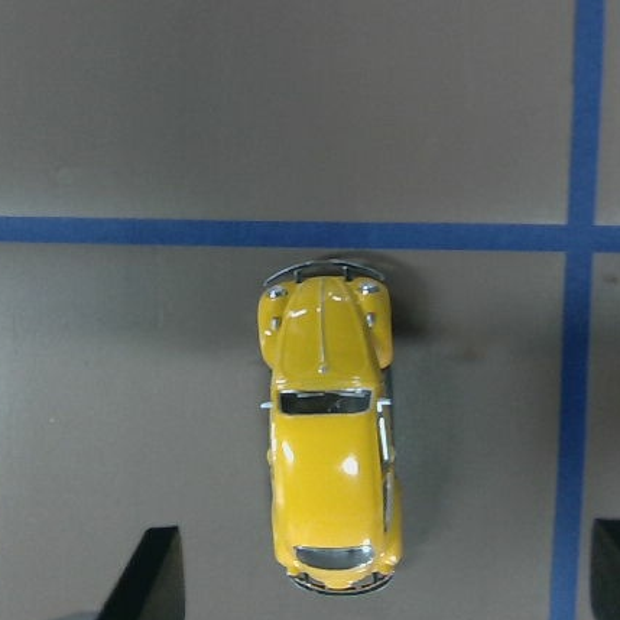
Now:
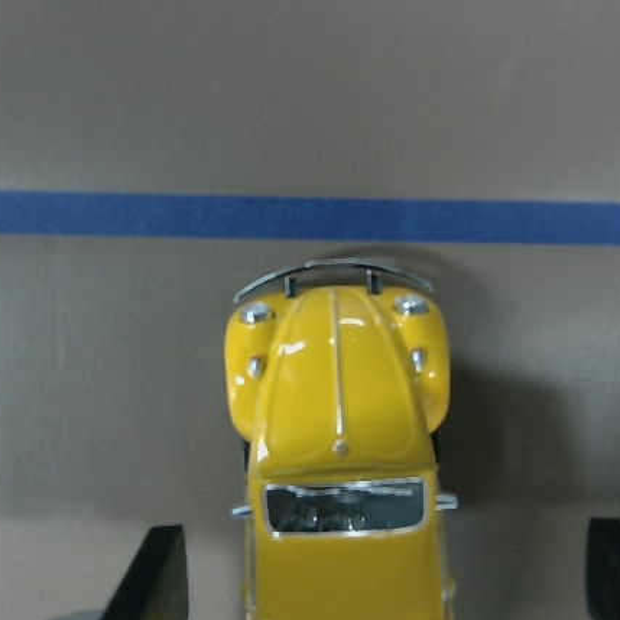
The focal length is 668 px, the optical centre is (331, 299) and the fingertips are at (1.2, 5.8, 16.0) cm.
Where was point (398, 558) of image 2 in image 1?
[353, 429]
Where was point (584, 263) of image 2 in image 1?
[486, 262]
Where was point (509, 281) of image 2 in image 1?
[438, 273]
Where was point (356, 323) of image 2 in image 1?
[334, 298]
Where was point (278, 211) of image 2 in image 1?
[292, 230]
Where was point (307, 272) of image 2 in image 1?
[308, 267]
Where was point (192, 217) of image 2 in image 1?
[240, 234]
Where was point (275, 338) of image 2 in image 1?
[286, 307]
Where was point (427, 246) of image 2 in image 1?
[384, 251]
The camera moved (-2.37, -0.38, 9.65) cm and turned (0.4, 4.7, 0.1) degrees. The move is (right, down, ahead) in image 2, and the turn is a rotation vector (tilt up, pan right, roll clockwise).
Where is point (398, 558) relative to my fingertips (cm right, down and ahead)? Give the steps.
Same point in image 1: (353, 429)
Lens distortion: small
Without the rotation = (353, 429) rotated by (-0.4, -4.7, -0.1) degrees = (298, 434)
Disparity in y = 434 - 558 = -124 px
Pixels from centre = 434 - 299 = 135 px
Depth = (focal length * move down - pixels from centre * move ahead) / disparity = (668 * (-0.38) - 135 * 9.65) / (-124) = (-253.84 - 1302.75) / (-124) = -1556.59 / (-124) = 12.6 cm
Right of the camera = (x - centre x) * depth / focal length = (398 - 331) * 12.6 / 668 = 1.3 cm
Down from the camera = (y - centre y) * depth / focal length = (558 - 299) * 12.6 / 668 = 4.9 cm
From the fingertips = (right, down, depth) - fingertips = (1.3, 4.9, 12.6) - (1.2, 5.8, 16.0) = (0.1, -0.9, -3.4) cm
Between the fingers? maybe
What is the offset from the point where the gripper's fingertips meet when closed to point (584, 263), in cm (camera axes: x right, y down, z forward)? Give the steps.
Same point in image 1: (486, 262)
Lens distortion: small
Without the rotation = (486, 262) rotated by (-0.4, -4.7, -0.1) degrees = (429, 267)
Disparity in x = 429 - 584 = -155 px
Pixels from centre = 429 - 331 = 98 px
Depth = (focal length * move right - pixels from centre * move ahead) / disparity = (668 * (-2.37) - 98 * 9.65) / (-155) = (-1583.16 - 945.7) / (-155) = -2528.86 / (-155) = 16.3 cm
Right of the camera = (x - centre x) * depth / focal length = (584 - 331) * 16.3 / 668 = 6.2 cm
Down from the camera = (y - centre y) * depth / focal length = (263 - 299) * 16.3 / 668 = -0.9 cm
From the fingertips = (right, down, depth) - fingertips = (6.2, -0.9, 16.3) - (1.2, 5.8, 16.0) = (5.0, -6.7, 0.3) cm
Between the fingers? no
